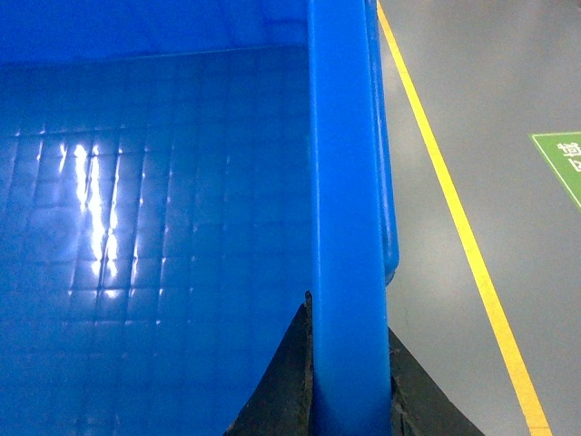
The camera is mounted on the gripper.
Is it more than 500 mm from the camera to the surface at (x=467, y=322)?
=> Yes
Which lies at a shorter distance from the camera: the surface at (x=457, y=305) or the surface at (x=59, y=264)?
=> surface at (x=59, y=264)
Estimate how far from the lens the surface at (x=182, y=60) is. I need it in millimetres.
=> 286
What's the z-distance of the surface at (x=276, y=256) from the camera, in millimetres?
=> 242
Find which of the surface at (x=524, y=315) and the surface at (x=361, y=62) lies farther from the camera.
=> surface at (x=524, y=315)
What is the true 3D distance from the surface at (x=361, y=62) to the surface at (x=276, y=256), in millimetres?
=> 166
